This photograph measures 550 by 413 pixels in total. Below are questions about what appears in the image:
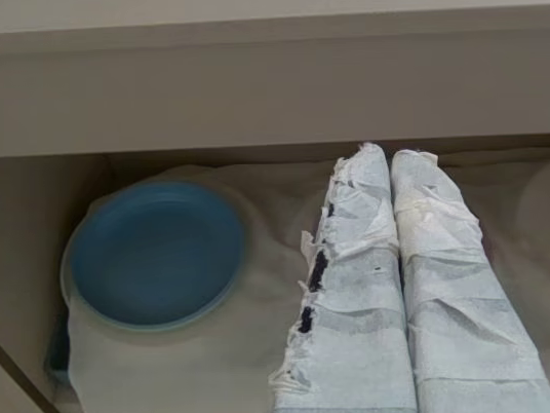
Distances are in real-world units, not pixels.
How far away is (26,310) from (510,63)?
552 mm

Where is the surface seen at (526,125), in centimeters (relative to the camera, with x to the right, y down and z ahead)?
(16.0, -5.1, 41.0)

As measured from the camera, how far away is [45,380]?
0.74 meters

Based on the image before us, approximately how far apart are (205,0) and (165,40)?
1.24 inches

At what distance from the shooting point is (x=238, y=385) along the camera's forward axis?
2.354ft

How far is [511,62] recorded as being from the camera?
1.206 feet

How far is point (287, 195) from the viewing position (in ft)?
2.85

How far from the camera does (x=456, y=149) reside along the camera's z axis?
0.87 meters

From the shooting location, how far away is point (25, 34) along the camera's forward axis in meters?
0.38

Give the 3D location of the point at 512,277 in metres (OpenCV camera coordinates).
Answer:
(0.269, 0.080, 0.731)

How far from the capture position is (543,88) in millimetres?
382

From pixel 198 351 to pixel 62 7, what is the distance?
438mm

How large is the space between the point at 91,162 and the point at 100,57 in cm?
51.4

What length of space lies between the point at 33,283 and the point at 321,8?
50.1 centimetres

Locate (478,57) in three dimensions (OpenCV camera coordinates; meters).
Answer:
(0.115, -0.084, 0.367)

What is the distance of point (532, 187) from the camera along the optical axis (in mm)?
799

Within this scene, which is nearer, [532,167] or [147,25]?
[147,25]

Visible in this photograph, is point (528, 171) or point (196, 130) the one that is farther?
point (528, 171)

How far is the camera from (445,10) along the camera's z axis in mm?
345

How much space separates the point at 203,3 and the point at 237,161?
55.6 cm

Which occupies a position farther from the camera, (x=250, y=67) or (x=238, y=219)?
(x=238, y=219)
